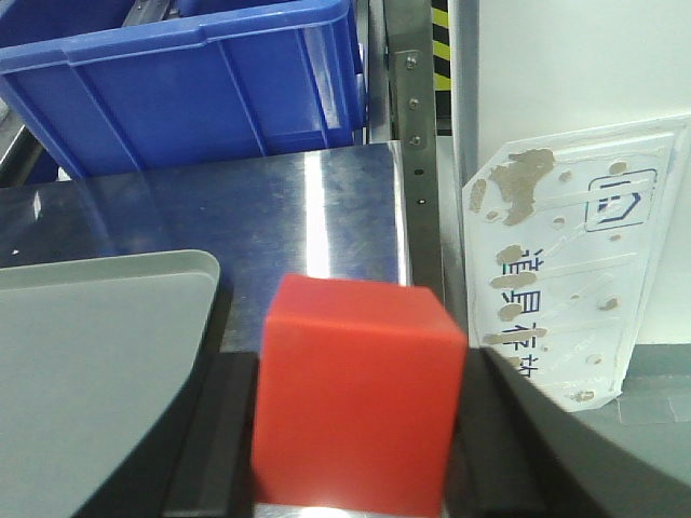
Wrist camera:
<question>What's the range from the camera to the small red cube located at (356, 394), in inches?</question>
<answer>4 in</answer>
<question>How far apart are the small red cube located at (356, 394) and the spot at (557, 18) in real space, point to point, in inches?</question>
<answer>28 in</answer>
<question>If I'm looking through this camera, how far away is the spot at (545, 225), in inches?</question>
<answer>33 in</answer>
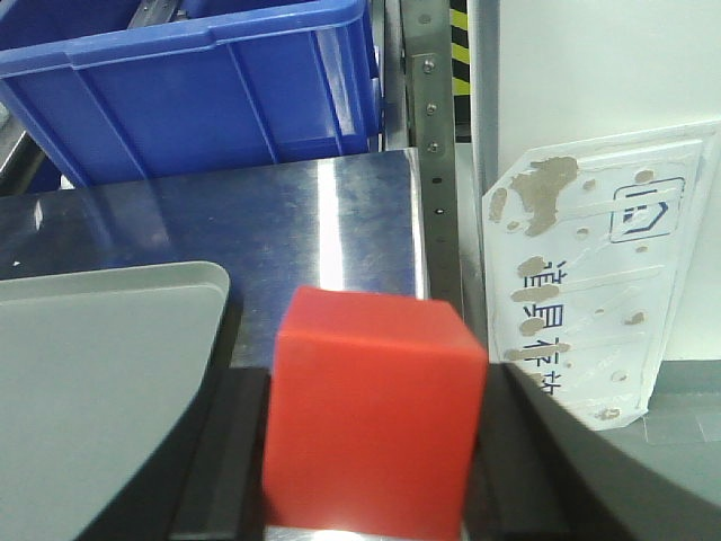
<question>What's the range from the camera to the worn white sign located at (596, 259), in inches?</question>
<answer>34 in</answer>
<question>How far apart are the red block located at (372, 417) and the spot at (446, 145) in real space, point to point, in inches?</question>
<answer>24 in</answer>
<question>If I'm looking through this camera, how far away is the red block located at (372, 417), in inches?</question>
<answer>4 in</answer>
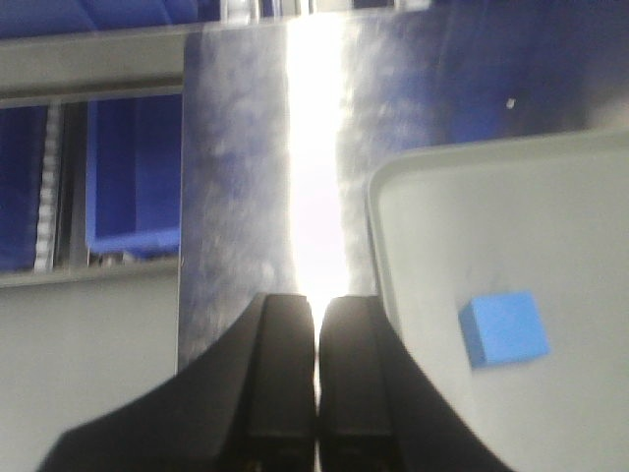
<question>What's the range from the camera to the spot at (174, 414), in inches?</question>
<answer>3 in</answer>
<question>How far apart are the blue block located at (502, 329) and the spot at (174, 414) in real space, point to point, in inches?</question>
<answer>9 in</answer>
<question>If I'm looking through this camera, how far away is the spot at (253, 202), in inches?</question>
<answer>14 in</answer>
